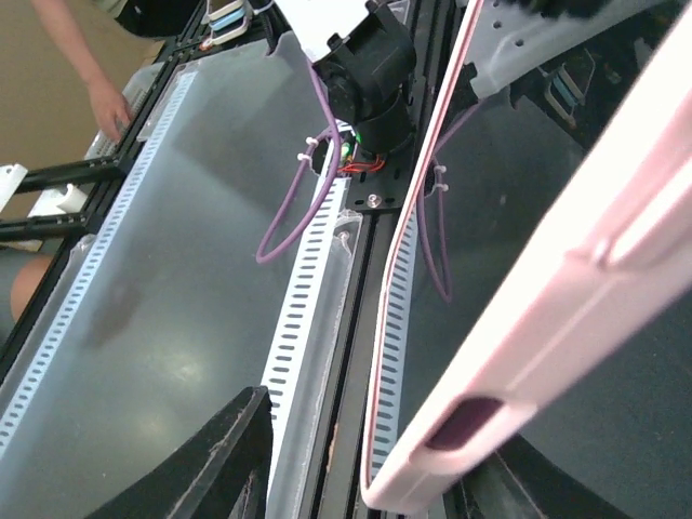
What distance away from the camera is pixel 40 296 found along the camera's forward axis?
0.639 metres

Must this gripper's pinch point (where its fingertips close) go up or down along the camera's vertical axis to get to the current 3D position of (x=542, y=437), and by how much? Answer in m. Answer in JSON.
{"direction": "down", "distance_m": 0.092}

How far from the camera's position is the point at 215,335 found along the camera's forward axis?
46.0cm

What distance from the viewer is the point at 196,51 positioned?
2.779 ft

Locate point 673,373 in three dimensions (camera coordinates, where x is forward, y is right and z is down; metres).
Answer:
(0.286, 0.227, 0.077)

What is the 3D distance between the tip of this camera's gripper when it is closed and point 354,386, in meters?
0.287

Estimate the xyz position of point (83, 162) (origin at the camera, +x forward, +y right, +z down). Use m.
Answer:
(0.756, -0.465, -0.177)

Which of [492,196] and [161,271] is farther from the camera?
[161,271]

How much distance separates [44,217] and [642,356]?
2.792ft

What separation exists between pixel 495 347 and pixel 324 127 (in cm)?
55.0

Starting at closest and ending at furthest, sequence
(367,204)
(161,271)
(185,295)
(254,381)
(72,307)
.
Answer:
(254,381) < (367,204) < (185,295) < (161,271) < (72,307)

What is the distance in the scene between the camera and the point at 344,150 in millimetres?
504

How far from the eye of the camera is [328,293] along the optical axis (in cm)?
42.9

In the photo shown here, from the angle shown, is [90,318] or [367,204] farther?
[90,318]

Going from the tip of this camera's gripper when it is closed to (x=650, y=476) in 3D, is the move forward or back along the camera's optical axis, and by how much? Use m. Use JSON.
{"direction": "forward", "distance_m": 0.170}

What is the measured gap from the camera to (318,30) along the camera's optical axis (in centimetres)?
35.8

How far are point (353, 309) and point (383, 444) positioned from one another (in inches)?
4.95

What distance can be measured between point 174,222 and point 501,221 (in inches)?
16.98

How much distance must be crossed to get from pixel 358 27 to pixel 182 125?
458mm

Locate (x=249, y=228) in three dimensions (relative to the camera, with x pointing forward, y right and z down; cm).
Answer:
(52.3, -11.4, -4.0)

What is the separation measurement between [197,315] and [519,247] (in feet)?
1.151

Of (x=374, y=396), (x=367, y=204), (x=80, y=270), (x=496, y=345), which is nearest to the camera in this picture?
(x=496, y=345)

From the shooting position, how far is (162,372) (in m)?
0.466

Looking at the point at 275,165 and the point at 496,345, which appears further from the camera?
the point at 275,165

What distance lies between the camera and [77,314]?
580 millimetres

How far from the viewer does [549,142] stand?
0.416 meters

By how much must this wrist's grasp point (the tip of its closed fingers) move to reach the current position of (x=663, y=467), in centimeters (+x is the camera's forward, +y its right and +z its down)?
(16.9, 20.1, 9.7)
